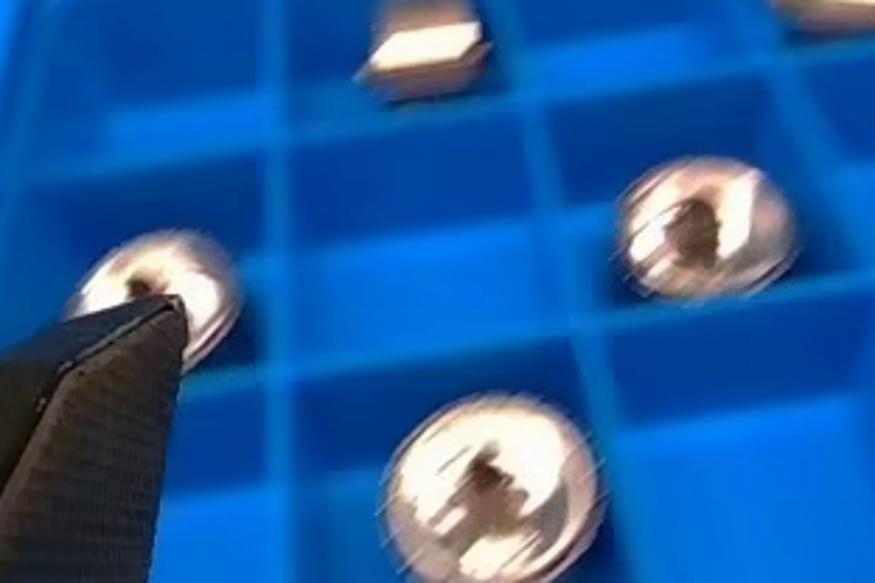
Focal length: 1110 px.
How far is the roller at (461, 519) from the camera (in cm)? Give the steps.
Real size ≈ 3.5 cm
Opposite edges: (380, 519), (601, 519)
Apparent size = 601 - 380 = 221 px
Distance from the camera = focal length · real size / apparent size = 1110 · 3.5 / 221 = 17.6 cm
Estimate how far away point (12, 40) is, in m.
0.23
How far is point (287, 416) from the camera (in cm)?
18.5
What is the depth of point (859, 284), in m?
0.19
